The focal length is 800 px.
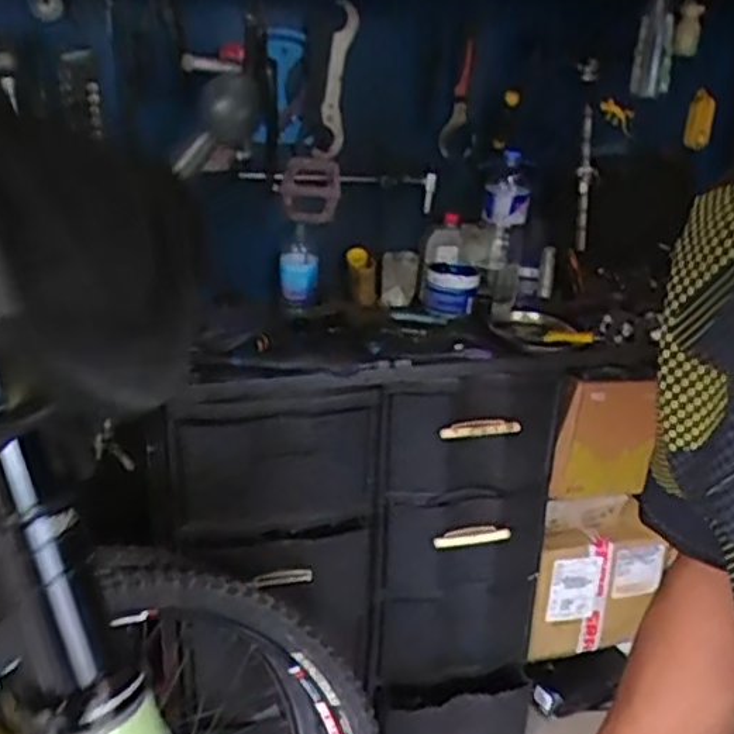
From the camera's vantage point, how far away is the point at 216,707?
122.9 centimetres

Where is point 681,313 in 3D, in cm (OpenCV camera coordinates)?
(12.2, -2.1, 31.4)

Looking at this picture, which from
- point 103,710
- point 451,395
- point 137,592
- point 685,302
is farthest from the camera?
point 451,395

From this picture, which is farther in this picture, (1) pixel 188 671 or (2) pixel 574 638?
(2) pixel 574 638

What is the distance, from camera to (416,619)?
1.42 m

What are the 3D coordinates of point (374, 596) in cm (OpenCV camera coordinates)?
(1.2, 39.8, 137.2)

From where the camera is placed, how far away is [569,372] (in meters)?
1.37

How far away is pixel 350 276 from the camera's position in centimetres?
157.2

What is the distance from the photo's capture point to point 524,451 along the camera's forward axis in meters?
1.39

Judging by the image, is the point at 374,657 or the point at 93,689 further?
the point at 374,657

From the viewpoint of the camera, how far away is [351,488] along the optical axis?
4.321 feet

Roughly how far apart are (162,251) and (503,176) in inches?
53.66

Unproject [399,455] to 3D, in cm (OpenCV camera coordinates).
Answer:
(5.4, 14.8, 132.8)

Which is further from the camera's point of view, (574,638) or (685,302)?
(574,638)

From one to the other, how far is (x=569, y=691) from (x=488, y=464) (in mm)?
623

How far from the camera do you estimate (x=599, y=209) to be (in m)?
1.65

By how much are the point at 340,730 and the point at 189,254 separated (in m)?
1.09

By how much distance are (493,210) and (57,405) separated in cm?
135.8

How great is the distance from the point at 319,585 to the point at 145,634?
30.8cm

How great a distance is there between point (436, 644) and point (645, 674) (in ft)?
3.31

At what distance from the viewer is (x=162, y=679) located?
117.2 cm

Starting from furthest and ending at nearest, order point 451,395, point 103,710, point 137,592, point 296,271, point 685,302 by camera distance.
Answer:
point 296,271, point 451,395, point 137,592, point 685,302, point 103,710

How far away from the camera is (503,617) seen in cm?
150.3
